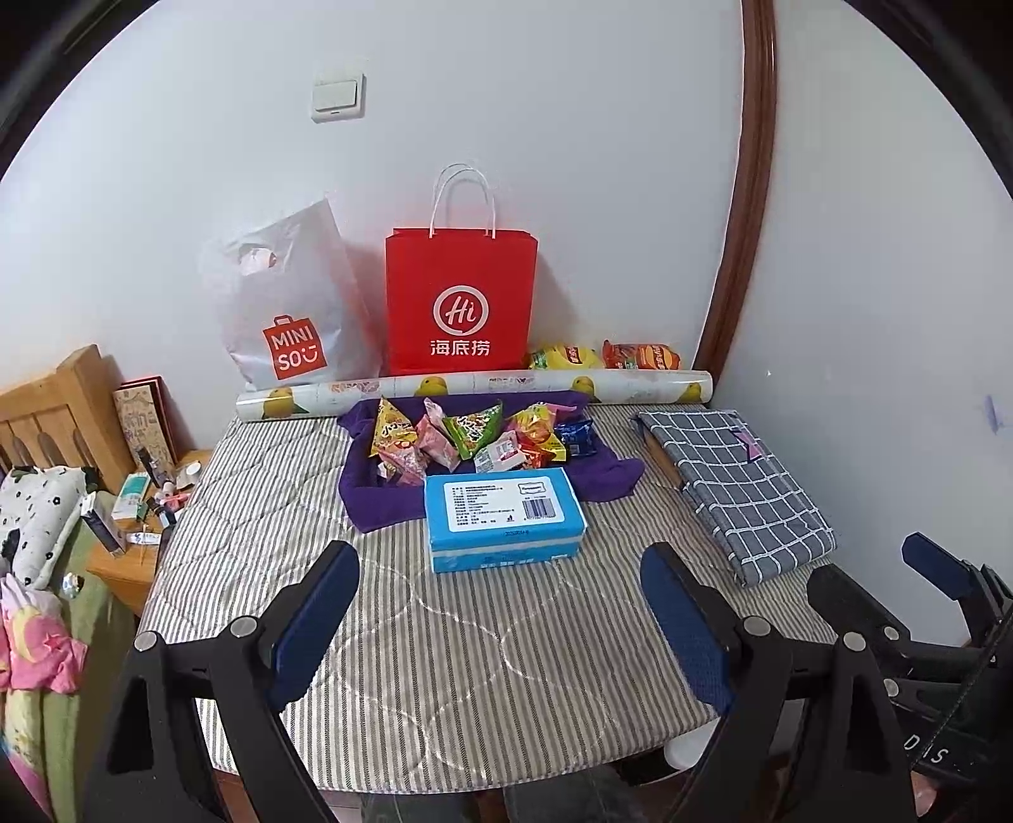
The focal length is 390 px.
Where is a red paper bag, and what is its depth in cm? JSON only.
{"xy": [459, 287], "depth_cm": 55.8}
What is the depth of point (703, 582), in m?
0.38
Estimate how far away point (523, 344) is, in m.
0.64
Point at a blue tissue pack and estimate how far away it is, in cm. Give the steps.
Pixel: (497, 518)
Endpoints: (428, 524), (580, 509)
Span in pixels = sqrt((580 - 428)**2 + (524 - 509)**2) = 153 px
Real span ~ 15.6 cm
Distance from the camera = focal length * real span / span in pixels = 390 * 15.6 / 153 = 39.8 cm
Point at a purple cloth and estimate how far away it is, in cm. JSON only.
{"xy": [599, 478], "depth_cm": 47.3}
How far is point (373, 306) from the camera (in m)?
0.66
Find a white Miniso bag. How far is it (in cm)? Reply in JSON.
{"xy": [290, 309], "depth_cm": 49.1}
